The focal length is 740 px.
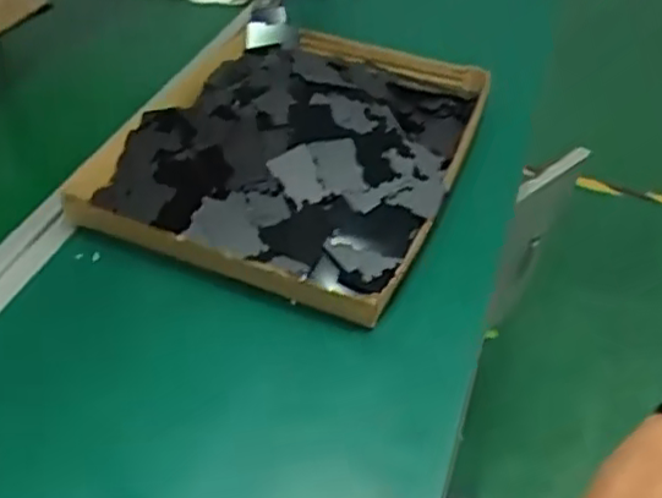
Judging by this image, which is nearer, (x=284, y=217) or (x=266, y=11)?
(x=284, y=217)

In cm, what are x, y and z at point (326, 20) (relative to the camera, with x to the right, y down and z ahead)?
(-0.6, -26.4, 86.3)

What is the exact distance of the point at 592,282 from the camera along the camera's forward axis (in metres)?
1.61

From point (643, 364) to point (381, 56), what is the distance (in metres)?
1.12

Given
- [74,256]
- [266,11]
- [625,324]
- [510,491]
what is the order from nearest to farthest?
1. [74,256]
2. [266,11]
3. [510,491]
4. [625,324]

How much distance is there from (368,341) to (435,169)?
167mm

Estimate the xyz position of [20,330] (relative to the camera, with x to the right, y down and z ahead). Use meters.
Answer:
(-0.210, 0.055, 0.485)

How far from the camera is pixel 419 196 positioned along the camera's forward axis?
553mm

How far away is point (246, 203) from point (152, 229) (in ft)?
0.26

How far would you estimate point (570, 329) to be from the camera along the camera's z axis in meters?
1.53

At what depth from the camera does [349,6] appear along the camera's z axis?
90.4 cm

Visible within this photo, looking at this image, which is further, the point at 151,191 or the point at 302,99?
the point at 302,99

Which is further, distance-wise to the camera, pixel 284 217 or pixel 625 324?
pixel 625 324

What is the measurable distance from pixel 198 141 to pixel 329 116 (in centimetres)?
10.6

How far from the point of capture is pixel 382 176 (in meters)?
0.55

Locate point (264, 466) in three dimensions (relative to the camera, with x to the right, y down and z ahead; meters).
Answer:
(-0.038, 0.125, 0.421)

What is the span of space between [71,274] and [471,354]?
0.922ft

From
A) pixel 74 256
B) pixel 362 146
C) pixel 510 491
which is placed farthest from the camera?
pixel 510 491

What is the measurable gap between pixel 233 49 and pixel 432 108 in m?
0.22

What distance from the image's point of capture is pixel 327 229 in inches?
20.79

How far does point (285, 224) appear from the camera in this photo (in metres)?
0.53

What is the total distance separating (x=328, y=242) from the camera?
0.52m

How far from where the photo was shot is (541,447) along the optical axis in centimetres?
143.6
